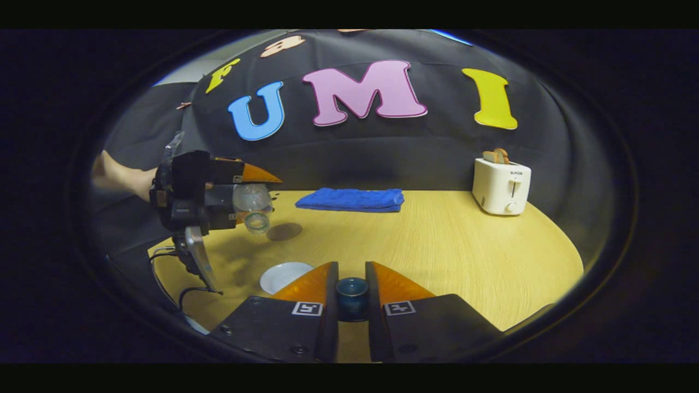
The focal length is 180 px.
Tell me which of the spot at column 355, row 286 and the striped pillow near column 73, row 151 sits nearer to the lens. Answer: This image doesn't seem to have a striped pillow in it.
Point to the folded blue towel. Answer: column 349, row 199
